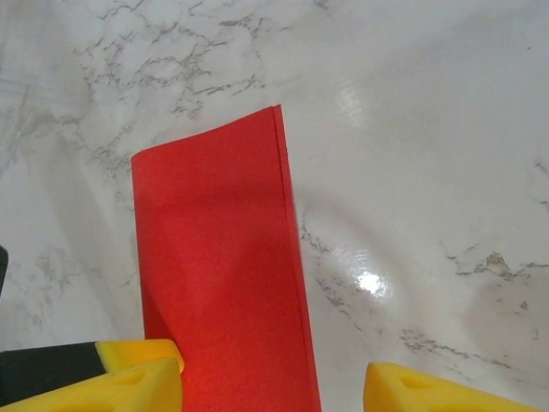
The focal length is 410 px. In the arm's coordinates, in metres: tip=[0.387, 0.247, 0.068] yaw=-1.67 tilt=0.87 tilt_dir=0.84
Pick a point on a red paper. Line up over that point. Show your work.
Red paper: at (221, 261)
Spot straight below the gripper: (391, 340)
Gap right in the picture ≈ -0.078 m
Gap up in the picture ≈ 0.022 m
Picture right, in the arm's axes = (cos(yaw), sin(yaw)) = (cos(-1.67), sin(-1.67)) = (-0.099, -0.995)
Picture up, in the arm's axes = (-sin(yaw), cos(yaw)) = (0.995, -0.099)
Move = gap right × picture right + gap up × picture up = -0.078 × (-0.099, -0.995) + 0.022 × (0.995, -0.099) = (0.030, 0.075) m
New position = tip + move = (0.387, 0.247) + (0.030, 0.075) = (0.417, 0.322) m
Distance to move = √(0.030² + 0.075²) = 0.081 m
Lined up before the move (within 0.02 m)? 0.081 ≥ 0.02, so no
